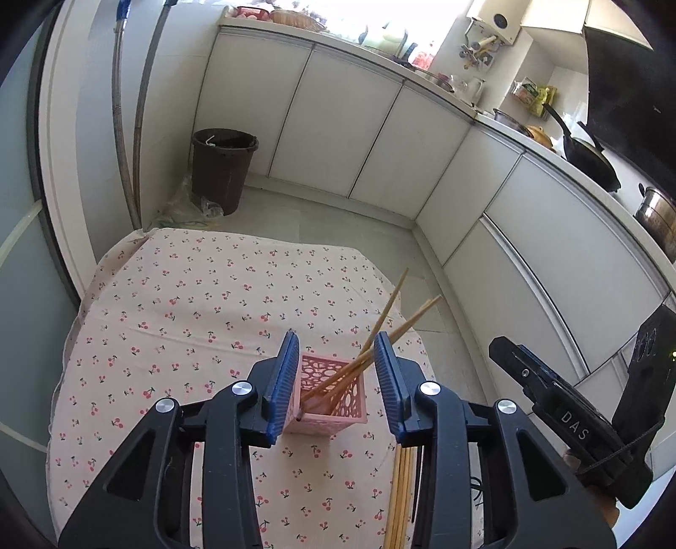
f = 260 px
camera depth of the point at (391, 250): 1241 millimetres
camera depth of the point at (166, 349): 300 millimetres
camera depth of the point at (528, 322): 659 millimetres
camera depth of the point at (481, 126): 936 millimetres
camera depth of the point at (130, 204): 402 millimetres
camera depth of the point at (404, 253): 1267 millimetres
